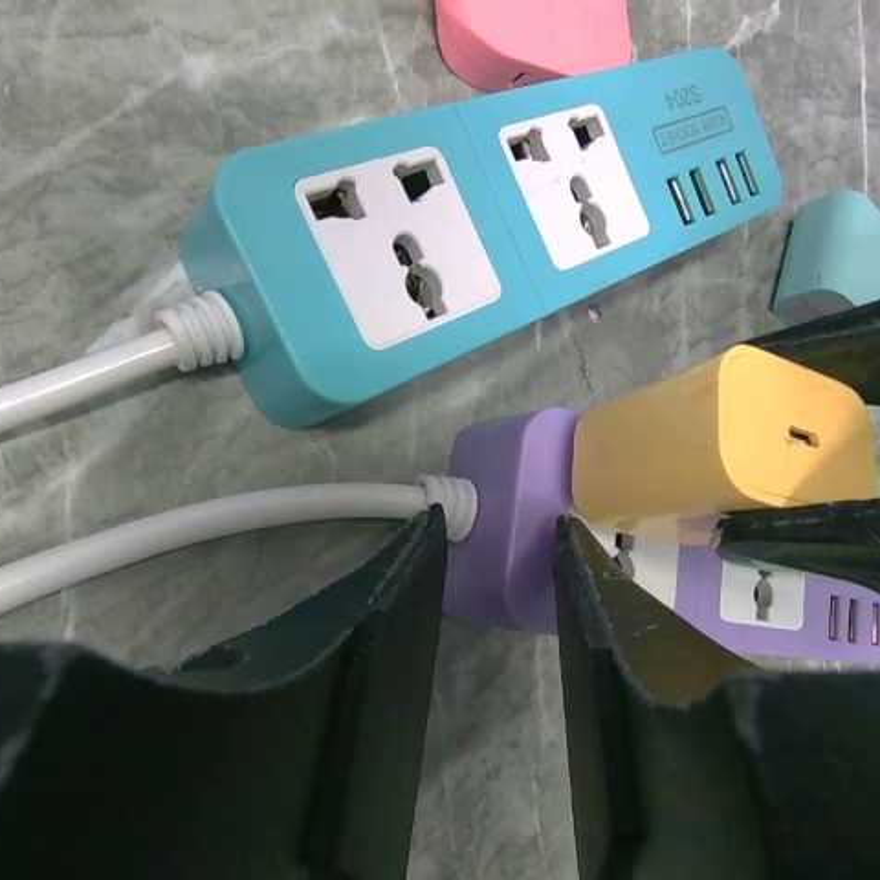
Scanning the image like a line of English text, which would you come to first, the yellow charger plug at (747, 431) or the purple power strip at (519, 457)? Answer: the purple power strip
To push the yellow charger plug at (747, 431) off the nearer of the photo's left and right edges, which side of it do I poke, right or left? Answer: left
